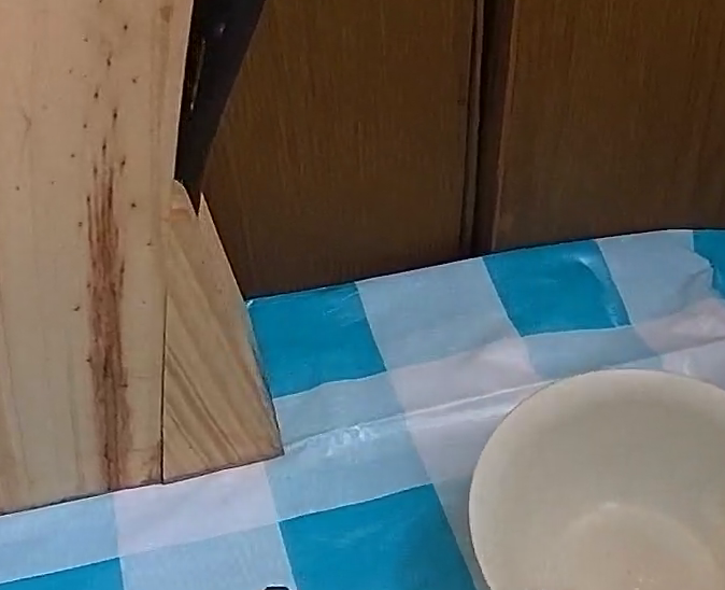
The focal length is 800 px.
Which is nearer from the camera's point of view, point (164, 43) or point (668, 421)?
point (164, 43)

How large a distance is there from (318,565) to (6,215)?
0.471 ft

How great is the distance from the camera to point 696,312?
0.337m

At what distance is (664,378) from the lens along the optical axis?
249 millimetres

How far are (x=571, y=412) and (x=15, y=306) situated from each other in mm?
169

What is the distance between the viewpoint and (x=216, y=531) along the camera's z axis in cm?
25.7

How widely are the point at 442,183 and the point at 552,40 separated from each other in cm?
7.5

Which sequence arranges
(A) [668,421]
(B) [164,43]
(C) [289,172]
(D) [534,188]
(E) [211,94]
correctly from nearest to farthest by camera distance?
(B) [164,43], (E) [211,94], (A) [668,421], (C) [289,172], (D) [534,188]

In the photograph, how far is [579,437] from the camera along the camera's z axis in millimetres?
242

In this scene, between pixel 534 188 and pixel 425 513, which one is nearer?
pixel 425 513

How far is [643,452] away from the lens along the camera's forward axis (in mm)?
246

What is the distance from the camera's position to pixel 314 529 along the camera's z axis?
0.844 ft

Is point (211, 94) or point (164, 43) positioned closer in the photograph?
point (164, 43)

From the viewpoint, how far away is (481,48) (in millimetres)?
291

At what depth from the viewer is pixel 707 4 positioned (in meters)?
0.287

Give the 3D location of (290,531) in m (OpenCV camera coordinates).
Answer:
(-0.024, 0.078, 0.257)

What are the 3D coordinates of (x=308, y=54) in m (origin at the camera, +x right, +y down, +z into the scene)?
(-0.019, -0.085, 0.273)

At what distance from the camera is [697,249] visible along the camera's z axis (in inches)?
14.31

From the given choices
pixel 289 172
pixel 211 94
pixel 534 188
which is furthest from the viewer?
pixel 534 188

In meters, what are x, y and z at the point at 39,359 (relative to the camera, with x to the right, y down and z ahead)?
(-0.096, 0.017, 0.226)

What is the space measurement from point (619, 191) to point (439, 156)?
0.088 metres

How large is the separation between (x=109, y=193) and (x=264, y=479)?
4.75 inches

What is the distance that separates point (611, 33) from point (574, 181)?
71 millimetres
